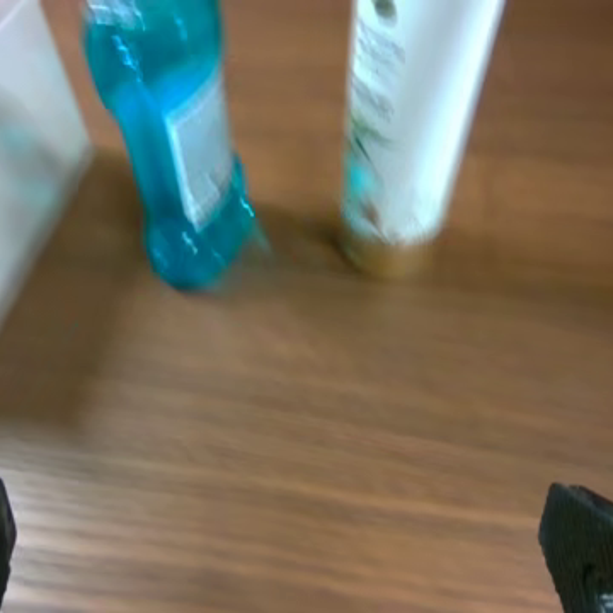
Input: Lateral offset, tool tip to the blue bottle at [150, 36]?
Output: left 4.9 centimeters
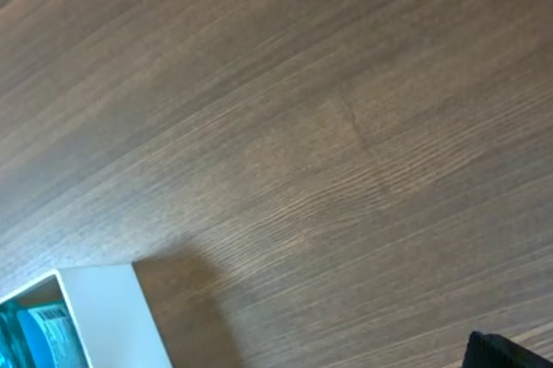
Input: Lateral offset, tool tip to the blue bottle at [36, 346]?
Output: left 14.6 centimeters
